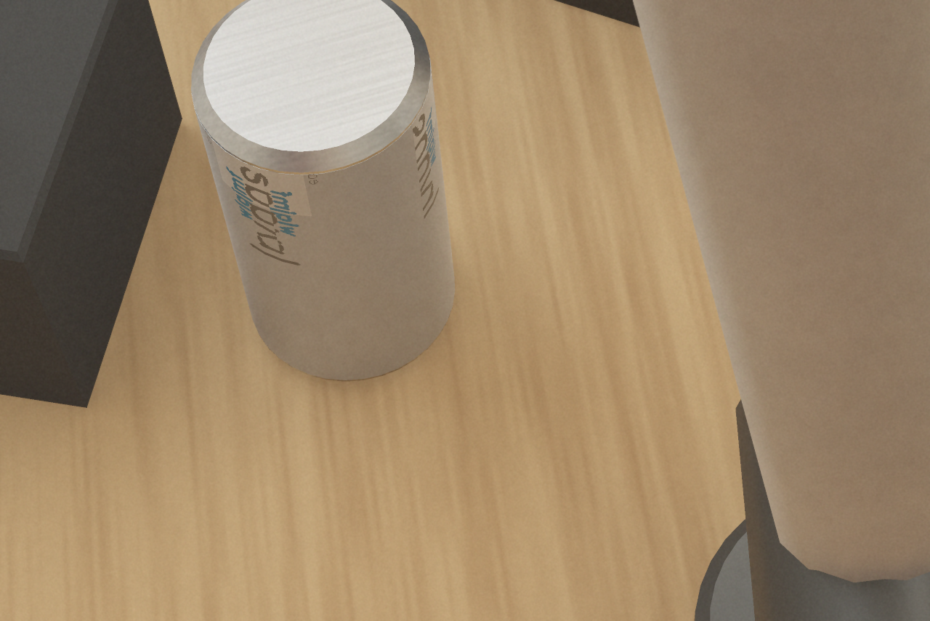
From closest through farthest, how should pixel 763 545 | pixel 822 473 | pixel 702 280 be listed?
pixel 822 473
pixel 763 545
pixel 702 280

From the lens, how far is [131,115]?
0.66 m

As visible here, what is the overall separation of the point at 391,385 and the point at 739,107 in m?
0.34

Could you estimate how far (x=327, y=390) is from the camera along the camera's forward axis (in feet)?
2.16

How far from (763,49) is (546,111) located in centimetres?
39.9

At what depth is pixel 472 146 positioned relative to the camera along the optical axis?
0.70 metres

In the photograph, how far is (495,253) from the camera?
2.235ft

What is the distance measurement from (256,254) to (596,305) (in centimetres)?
12.1

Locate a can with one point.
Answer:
(330,179)

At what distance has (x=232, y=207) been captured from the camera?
592mm

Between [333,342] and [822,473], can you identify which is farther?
[333,342]

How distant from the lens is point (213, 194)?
27.53 inches

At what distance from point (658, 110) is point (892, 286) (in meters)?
0.34

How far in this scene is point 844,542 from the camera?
1.521ft

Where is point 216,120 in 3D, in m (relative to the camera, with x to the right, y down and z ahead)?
(-0.067, -0.051, 0.564)

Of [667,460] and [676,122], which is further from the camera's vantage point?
[667,460]

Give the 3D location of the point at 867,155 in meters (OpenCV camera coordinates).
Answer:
(0.065, -0.025, 0.337)

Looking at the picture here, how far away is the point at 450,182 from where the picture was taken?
697mm
